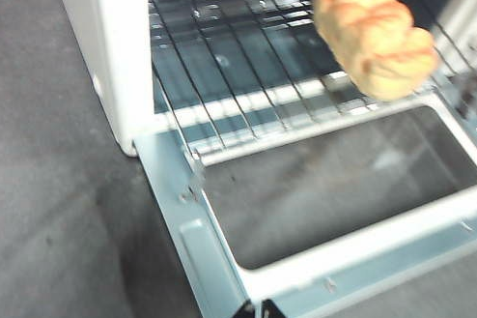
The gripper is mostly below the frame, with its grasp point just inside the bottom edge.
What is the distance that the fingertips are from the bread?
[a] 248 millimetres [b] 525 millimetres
[a] 248 millimetres

